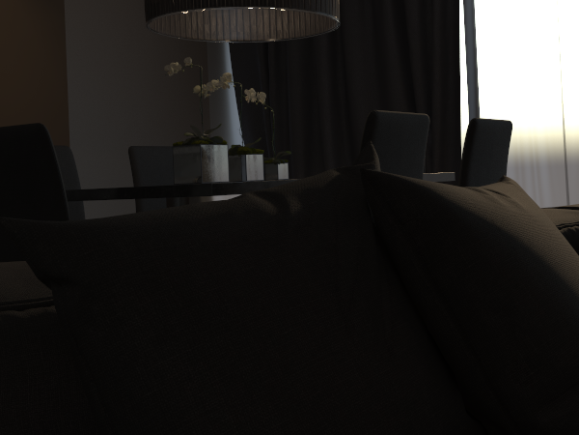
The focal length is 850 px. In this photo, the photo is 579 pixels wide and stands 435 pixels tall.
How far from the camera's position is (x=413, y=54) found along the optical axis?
19.3 ft

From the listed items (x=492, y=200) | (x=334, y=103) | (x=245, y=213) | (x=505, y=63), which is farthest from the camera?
(x=334, y=103)

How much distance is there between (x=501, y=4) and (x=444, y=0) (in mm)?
400

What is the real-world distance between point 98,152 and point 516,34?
114 inches

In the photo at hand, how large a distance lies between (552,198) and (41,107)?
3387mm

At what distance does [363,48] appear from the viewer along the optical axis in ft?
20.1

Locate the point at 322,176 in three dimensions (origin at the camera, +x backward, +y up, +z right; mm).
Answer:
(-1007, 48, 39)

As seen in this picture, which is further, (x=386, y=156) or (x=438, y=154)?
(x=438, y=154)

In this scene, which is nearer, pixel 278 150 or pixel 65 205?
pixel 65 205

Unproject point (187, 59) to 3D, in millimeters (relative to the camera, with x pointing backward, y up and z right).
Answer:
(-3427, 626, -399)

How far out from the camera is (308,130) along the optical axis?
638cm

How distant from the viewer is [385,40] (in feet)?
19.6

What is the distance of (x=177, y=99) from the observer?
20.7ft

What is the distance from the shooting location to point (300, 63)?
6.37m

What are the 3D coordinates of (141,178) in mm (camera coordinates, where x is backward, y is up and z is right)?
(-4339, 197, -718)

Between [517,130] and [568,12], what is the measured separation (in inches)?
34.6

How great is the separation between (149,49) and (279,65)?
1.00m

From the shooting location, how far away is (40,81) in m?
5.67

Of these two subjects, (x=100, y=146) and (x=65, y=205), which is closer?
(x=65, y=205)

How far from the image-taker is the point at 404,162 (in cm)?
279

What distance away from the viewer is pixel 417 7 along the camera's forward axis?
584 centimetres

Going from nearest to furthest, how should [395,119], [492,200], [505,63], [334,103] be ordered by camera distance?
[492,200] → [395,119] → [505,63] → [334,103]

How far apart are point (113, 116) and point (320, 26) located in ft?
8.18
